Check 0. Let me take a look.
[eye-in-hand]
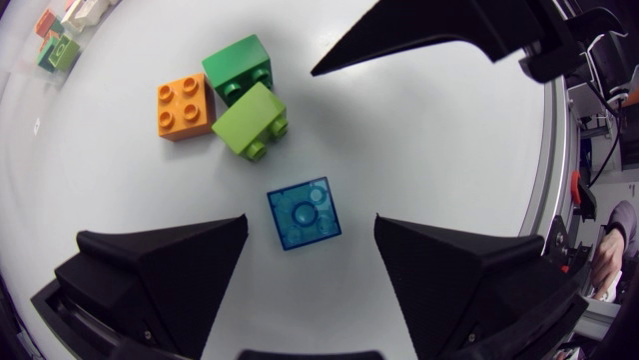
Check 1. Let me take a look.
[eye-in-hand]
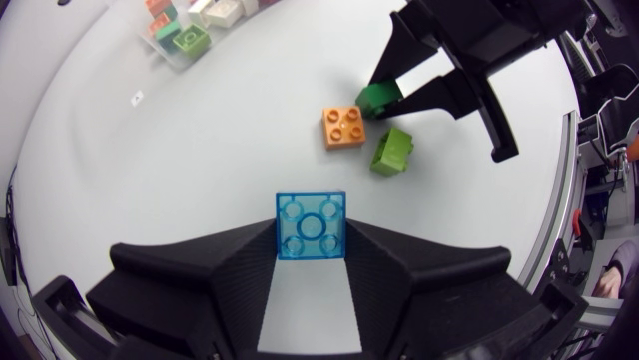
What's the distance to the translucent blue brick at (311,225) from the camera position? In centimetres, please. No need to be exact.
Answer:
10
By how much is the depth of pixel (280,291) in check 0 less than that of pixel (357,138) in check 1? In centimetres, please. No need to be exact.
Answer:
5
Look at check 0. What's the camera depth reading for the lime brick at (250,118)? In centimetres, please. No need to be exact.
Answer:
10
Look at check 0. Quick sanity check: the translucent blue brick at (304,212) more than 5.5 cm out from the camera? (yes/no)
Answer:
Yes.
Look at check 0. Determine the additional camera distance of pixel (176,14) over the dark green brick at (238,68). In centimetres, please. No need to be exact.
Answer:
3
